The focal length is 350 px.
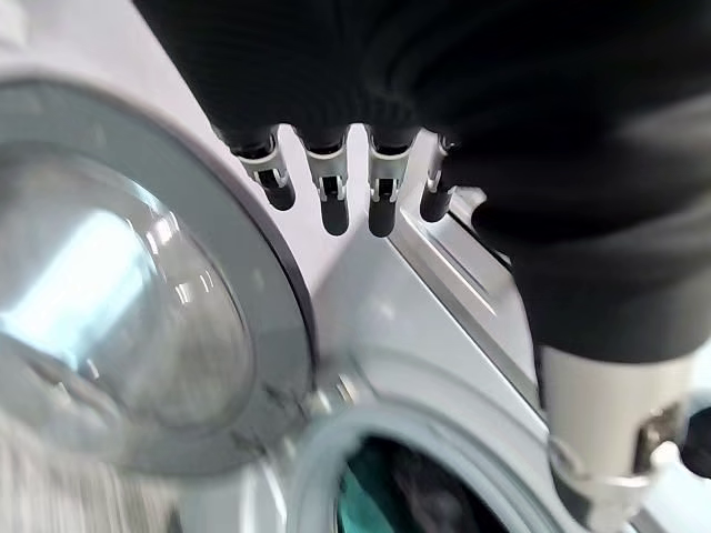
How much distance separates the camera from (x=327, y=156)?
0.131 metres

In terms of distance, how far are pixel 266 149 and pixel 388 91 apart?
0.208 feet

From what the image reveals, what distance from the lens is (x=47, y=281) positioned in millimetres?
306

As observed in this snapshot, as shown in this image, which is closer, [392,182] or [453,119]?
[453,119]

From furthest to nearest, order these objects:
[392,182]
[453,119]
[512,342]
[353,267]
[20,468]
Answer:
[20,468] > [353,267] > [512,342] > [392,182] > [453,119]

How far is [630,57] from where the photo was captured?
41 mm

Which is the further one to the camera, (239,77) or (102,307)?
(102,307)

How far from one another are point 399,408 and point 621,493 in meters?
0.242

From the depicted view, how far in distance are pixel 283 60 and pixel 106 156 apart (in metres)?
0.268

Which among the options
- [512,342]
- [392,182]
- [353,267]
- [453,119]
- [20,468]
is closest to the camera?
[453,119]

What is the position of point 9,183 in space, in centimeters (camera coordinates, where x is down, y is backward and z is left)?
(-8.4, -27.6, 28.4)

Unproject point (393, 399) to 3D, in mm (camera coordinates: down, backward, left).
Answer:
(102, -316, -28)

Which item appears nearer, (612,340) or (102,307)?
(612,340)

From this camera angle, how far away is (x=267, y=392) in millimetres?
341

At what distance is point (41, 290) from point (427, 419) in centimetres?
35.7

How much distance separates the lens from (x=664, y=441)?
0.229ft

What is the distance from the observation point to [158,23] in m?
0.061

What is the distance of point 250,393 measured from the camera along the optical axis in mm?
344

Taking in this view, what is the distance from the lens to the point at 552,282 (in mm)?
62

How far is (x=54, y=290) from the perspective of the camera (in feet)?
1.013

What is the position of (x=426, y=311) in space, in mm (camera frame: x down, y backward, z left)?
(21, -304, -55)

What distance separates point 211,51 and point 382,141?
0.192 feet
